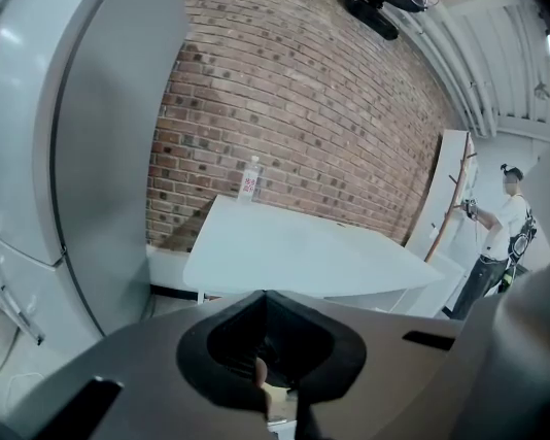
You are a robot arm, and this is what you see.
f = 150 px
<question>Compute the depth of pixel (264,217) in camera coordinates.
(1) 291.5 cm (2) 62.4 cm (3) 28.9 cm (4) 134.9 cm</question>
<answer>2</answer>
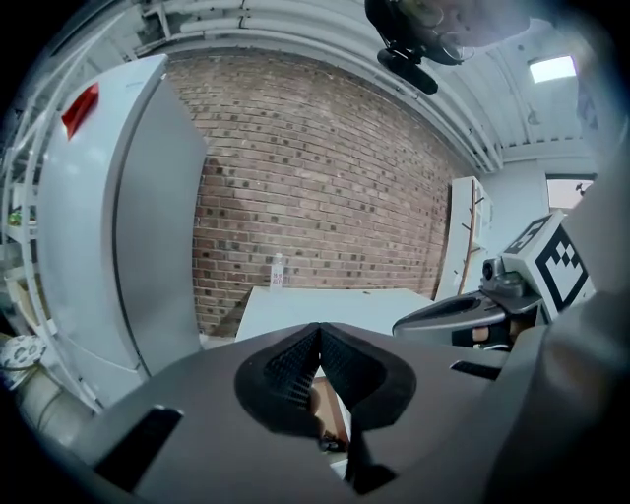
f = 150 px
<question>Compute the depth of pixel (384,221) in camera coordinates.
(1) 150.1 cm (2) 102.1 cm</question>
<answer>2</answer>
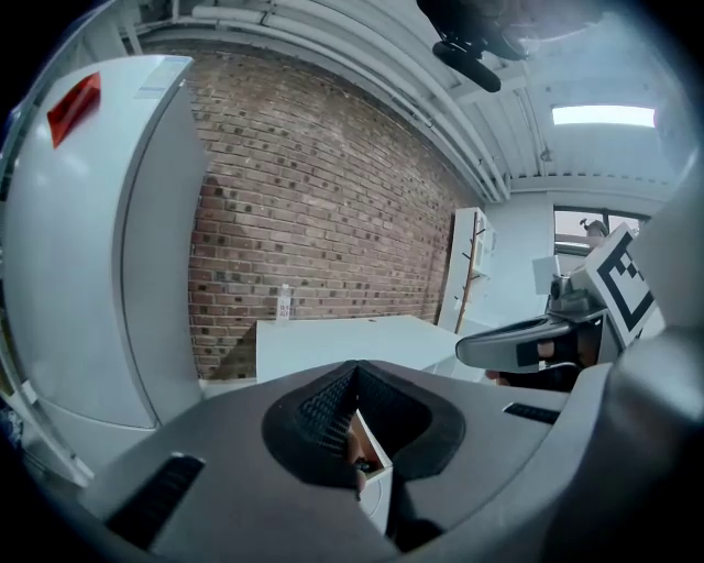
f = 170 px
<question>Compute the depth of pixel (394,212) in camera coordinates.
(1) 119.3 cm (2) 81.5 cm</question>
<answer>1</answer>
